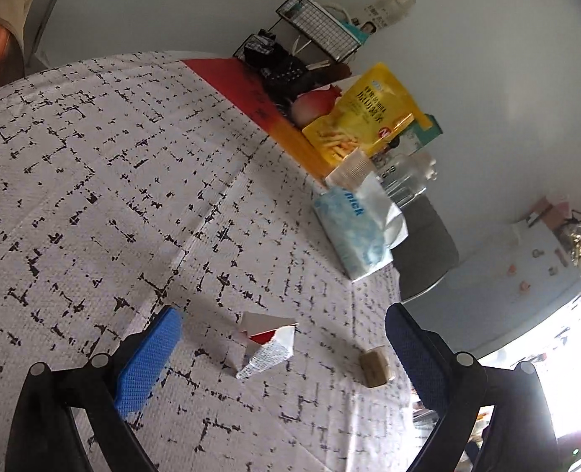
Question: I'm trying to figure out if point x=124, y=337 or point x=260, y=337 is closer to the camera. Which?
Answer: Point x=124, y=337.

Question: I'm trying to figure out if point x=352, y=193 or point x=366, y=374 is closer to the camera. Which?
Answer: Point x=366, y=374.

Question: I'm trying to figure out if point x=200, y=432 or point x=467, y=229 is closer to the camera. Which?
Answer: Point x=200, y=432.

